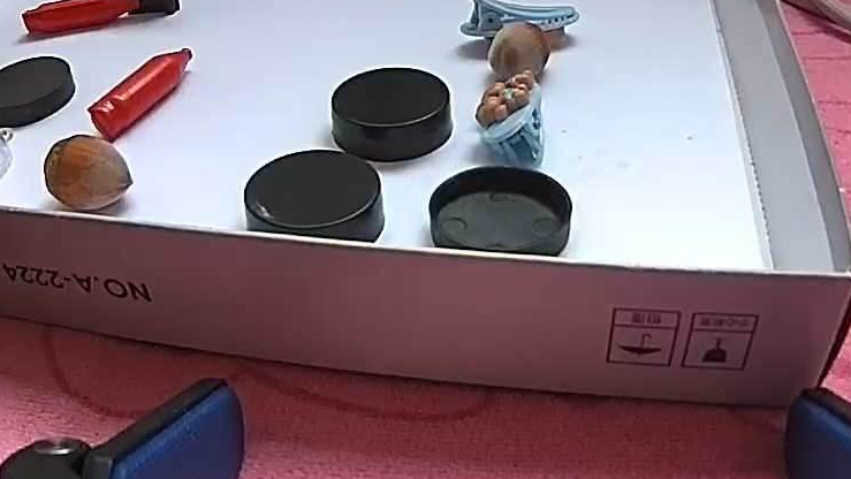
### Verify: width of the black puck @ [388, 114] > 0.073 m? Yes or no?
No.

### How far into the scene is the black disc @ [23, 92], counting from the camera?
24.3 cm from the camera.

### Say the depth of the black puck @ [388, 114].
The depth is 23.1 cm.

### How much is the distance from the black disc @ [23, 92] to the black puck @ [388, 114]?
Estimated: 12.6 cm.

